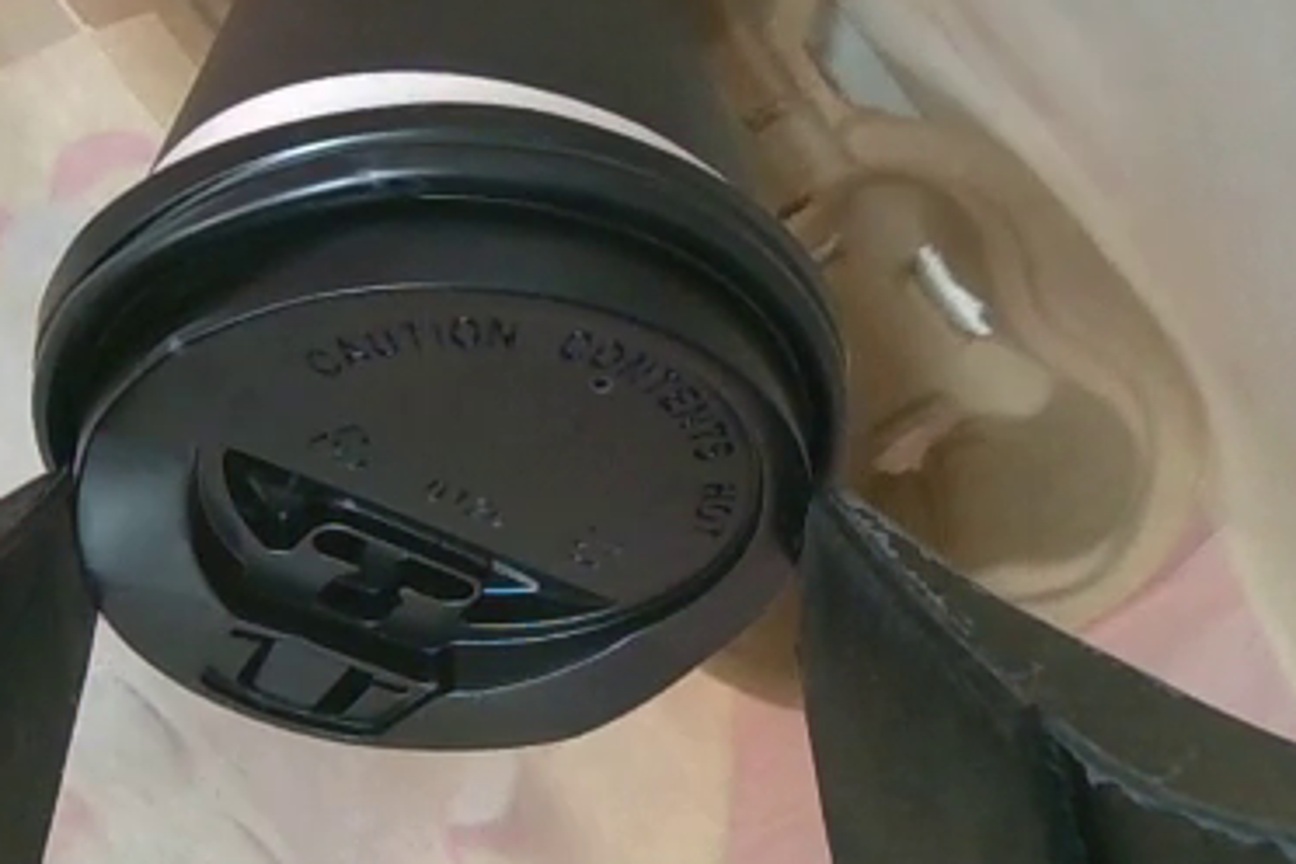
[INFO] required jaw opening for the black lid: 7.7 cm
